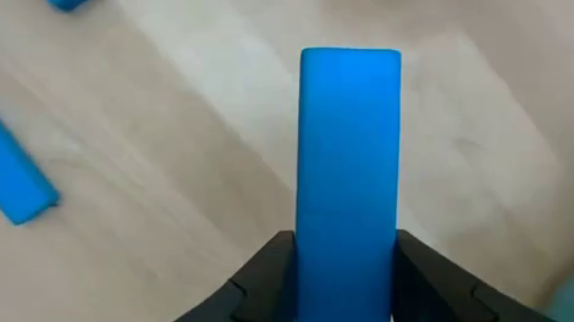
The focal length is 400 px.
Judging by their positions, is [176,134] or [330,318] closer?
[330,318]

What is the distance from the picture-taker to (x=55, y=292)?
23.5 cm

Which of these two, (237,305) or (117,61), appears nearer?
(237,305)

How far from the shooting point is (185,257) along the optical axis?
0.24 m

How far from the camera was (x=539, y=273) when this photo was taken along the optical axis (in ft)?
0.81

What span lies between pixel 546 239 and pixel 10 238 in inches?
12.86

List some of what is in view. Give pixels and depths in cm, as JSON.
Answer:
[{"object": "blue block", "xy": [349, 194], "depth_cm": 9.4}]

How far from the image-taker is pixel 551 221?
0.799 ft

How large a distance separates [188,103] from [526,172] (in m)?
0.21

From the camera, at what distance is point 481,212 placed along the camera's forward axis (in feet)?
0.79

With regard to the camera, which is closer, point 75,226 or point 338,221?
point 338,221

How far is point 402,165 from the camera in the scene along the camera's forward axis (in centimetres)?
23.8

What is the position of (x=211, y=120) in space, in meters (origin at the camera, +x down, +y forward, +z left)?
(-0.023, 0.231, 0.043)

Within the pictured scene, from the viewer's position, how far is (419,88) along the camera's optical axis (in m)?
0.23

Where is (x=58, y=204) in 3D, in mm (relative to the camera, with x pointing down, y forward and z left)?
(25, 231, 131)

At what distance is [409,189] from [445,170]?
0.082 ft

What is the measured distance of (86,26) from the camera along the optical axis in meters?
0.23

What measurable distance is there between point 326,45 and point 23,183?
0.18 meters
